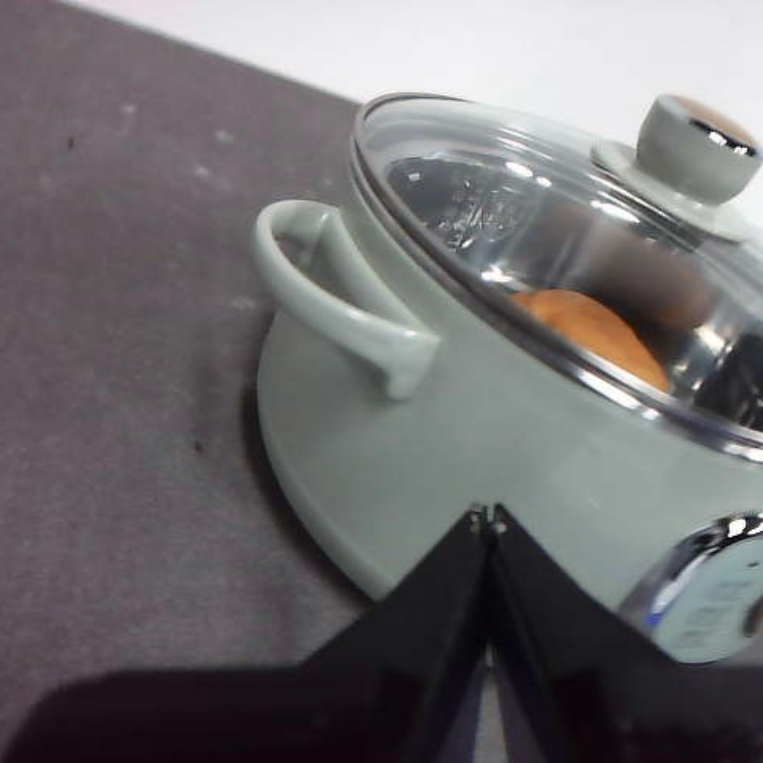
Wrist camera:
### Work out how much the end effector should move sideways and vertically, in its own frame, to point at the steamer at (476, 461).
The gripper should go 0.3 cm to the left and 2.7 cm down.

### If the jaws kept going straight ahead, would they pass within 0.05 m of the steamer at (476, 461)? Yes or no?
yes

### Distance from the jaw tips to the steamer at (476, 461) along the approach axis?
It's 8.0 cm.

